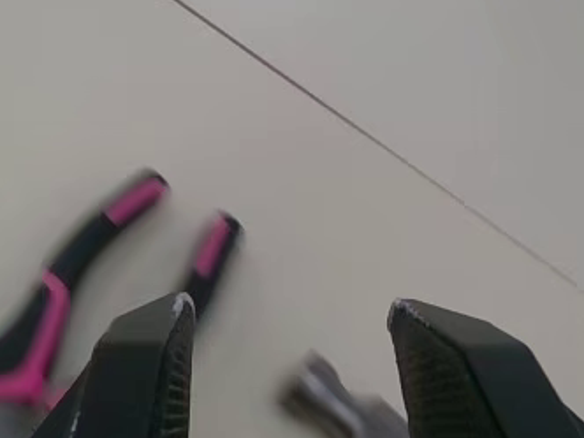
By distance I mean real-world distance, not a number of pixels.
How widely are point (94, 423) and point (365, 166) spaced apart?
26.0cm

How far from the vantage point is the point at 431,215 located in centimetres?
31.4

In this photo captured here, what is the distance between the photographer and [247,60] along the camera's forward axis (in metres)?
0.326

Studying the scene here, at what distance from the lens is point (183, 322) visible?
3.57 inches

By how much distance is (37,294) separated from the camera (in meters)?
0.204

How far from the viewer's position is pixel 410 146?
13.09 inches

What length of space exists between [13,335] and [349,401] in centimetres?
10.9

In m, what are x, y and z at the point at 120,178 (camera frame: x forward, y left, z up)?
(0.258, 0.065, 0.015)

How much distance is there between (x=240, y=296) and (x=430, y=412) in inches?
6.58

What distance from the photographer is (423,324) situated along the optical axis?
0.088 metres

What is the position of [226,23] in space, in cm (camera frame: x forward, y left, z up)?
(33.4, 3.2, 9.3)

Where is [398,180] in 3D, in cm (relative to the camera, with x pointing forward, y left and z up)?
(31.9, -4.8, 1.7)

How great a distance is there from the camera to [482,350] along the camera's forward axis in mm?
75

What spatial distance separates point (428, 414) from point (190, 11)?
0.927ft

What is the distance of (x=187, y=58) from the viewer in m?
0.313

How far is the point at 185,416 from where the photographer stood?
82 mm

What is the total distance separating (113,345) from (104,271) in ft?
0.535
